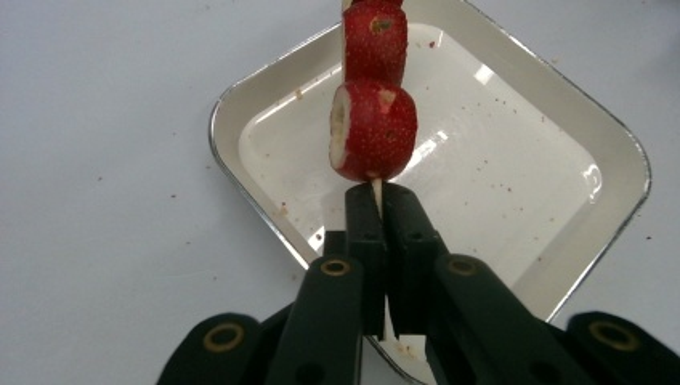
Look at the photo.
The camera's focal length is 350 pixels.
Q: How far do you reckon the tray at column 608, row 137 is from the strawberry at column 374, row 129?
(1) 956 millimeters
(2) 263 millimeters
(3) 501 millimeters
(4) 138 millimeters
A: 4
Q: Could you estimate how far the strawberry at column 374, row 129 is from the camera?
(1) 88 millimeters
(2) 173 millimeters
A: 1
Q: Along the viewing direction, how far away is the skewer at column 376, row 190?
(1) 98 millimeters
(2) 68 millimeters
A: 1
Q: Could you figure out which of the spot at column 602, row 172 and the spot at column 85, row 209 is farther away?
(1) the spot at column 602, row 172
(2) the spot at column 85, row 209
A: 1
